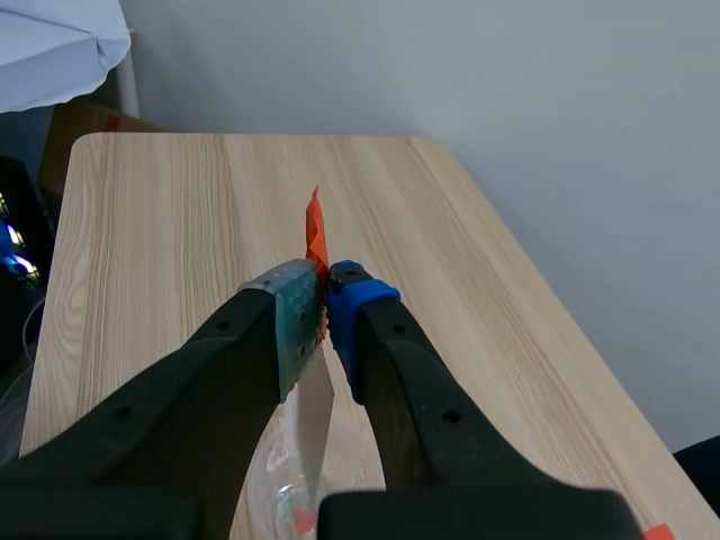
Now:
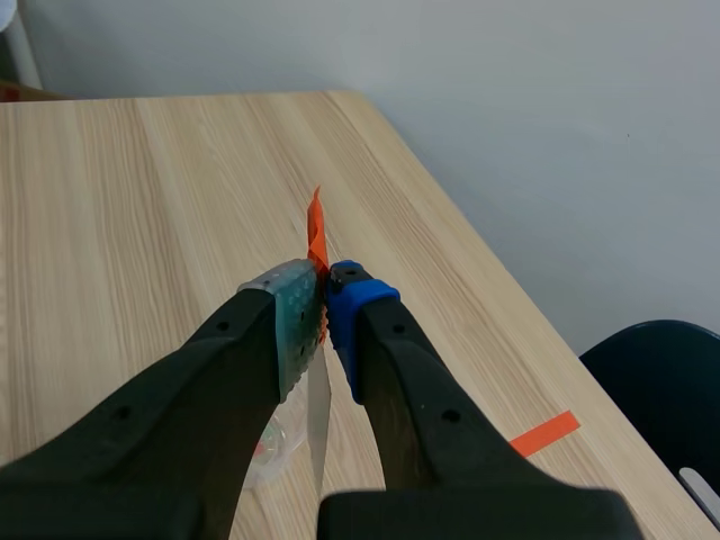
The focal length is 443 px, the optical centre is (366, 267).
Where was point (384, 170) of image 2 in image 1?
[462, 223]
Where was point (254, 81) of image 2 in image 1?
[337, 123]
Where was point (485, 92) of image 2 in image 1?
[574, 150]
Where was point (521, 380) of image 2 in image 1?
[606, 478]
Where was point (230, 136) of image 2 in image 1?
[310, 177]
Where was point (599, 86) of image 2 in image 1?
[703, 151]
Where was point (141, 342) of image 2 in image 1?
hidden
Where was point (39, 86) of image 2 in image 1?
[138, 116]
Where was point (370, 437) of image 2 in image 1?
hidden
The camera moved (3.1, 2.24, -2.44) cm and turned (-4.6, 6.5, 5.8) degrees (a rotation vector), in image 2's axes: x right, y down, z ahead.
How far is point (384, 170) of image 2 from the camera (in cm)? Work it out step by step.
In image 1: (462, 223)
Lens distortion: small
Without the rotation = (462, 223) rotated by (4.6, -6.5, -5.8) degrees = (405, 181)
Disparity in x = 405 − 384 = 21 px
Pixels from centre = 405 − 366 = 39 px
Depth = (focal length × move right − pixels from centre × move ahead) ÷ disparity = (443 × 3.1 − 39 × (-2.44)) ÷ 21 = (1373.3 − (-95.16)) ÷ 21 = 1468.46 ÷ 21 = 69.9 cm
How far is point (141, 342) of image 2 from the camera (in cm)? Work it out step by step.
In image 1: hidden, so can't triangulate
Depth ≈ 42.4 cm
